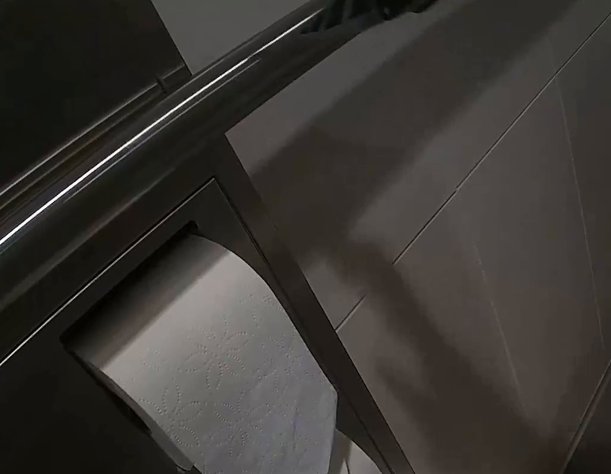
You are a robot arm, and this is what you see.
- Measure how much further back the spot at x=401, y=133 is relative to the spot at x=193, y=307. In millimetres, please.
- 210 millimetres.
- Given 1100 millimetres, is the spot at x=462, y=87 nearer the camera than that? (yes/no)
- Yes.
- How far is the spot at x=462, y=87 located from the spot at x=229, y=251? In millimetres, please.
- 364 millimetres.
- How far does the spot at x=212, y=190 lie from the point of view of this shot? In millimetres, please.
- 442 millimetres.
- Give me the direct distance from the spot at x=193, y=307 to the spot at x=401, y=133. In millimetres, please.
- 310 millimetres.
